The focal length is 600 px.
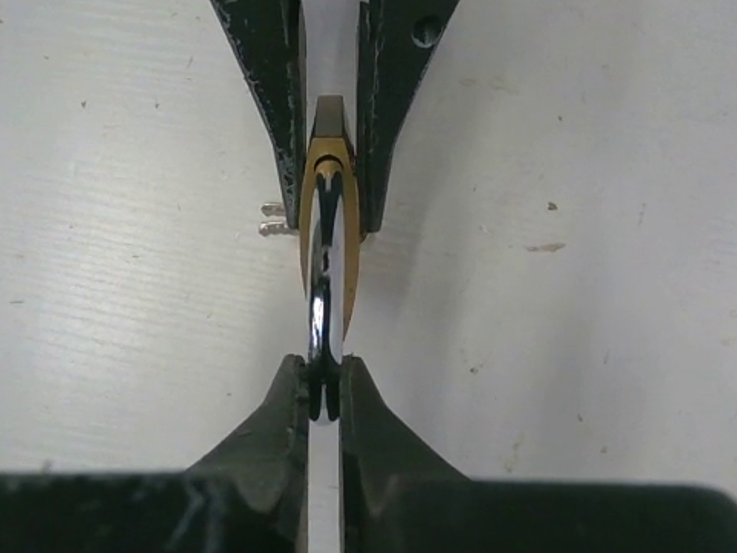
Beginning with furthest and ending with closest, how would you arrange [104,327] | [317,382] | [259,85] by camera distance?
[104,327]
[259,85]
[317,382]

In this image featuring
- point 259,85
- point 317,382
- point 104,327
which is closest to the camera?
point 317,382

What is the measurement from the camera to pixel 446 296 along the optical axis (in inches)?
9.49

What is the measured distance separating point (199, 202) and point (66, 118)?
2.48 inches

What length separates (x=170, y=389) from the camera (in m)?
0.234

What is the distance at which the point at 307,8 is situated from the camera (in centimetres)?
23.8

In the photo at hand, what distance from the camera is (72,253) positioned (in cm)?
23.2

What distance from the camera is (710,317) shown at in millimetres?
248

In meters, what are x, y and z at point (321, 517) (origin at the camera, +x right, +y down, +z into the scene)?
(-0.019, 0.098, 0.238)

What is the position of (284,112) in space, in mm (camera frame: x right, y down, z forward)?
(-23, -45, 163)

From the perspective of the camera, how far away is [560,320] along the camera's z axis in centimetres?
24.4

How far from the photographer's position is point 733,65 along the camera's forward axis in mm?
248

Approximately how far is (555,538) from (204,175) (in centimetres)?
22.3

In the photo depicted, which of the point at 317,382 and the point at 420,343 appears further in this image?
the point at 420,343

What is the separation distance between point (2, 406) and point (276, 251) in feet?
0.421

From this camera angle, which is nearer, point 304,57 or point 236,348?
point 304,57

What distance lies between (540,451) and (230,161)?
17.1 cm

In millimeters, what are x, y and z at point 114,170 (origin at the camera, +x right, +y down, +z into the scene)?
(-101, -42, 233)

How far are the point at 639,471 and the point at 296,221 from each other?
0.567ft

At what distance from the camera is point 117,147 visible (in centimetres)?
23.3

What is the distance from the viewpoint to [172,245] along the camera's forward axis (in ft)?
0.769

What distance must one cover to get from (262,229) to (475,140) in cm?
9.2

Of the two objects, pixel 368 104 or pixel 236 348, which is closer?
pixel 368 104
